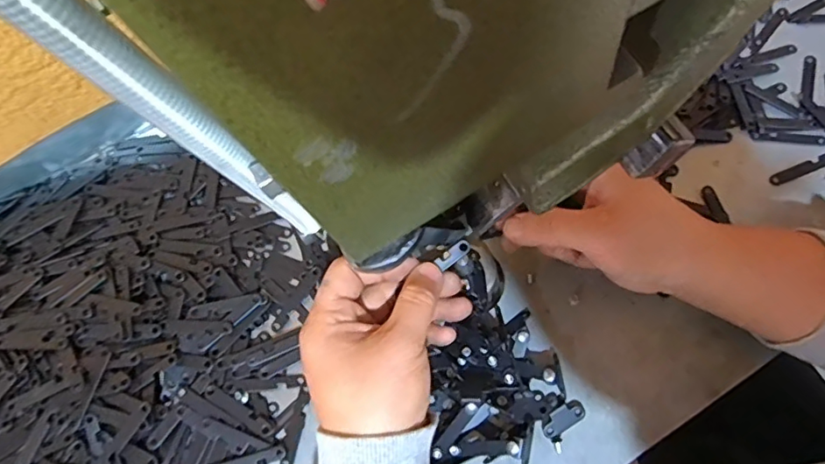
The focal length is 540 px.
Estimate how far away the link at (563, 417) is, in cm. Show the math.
Opposite edges: (544, 433), (582, 404)
Real span ≈ 3.0 cm
Span in the image = √((582 − 544)² + (433 − 404)²) = 48 px
Depth = focal length × real span ÷ span in the image = 540 × 3.0 ÷ 48 = 33.8 cm
